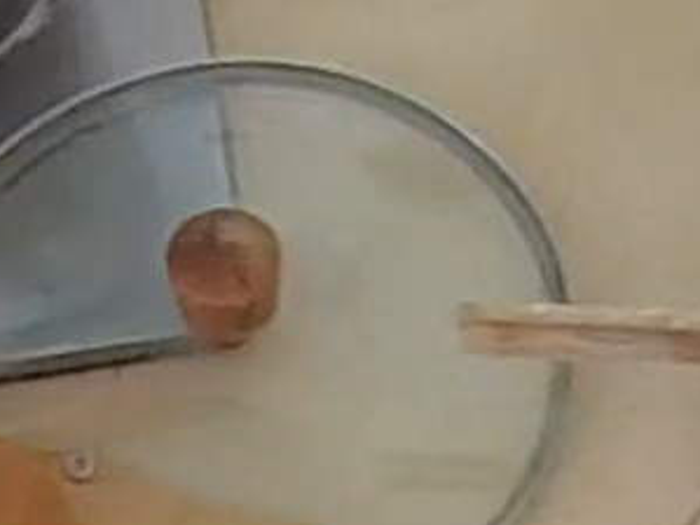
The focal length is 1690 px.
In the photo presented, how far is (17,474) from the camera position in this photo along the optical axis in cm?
55.5

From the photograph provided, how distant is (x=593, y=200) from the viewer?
631 millimetres

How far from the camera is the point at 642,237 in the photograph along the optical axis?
62.1cm

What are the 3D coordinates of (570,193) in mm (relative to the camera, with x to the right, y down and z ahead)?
(81, -25, 633)

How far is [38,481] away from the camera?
55.3 cm

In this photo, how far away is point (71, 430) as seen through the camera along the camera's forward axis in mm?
569

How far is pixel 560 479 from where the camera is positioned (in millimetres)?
548

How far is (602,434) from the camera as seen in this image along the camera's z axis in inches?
21.78

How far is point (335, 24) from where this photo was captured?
2.205ft

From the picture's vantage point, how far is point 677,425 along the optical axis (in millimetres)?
552
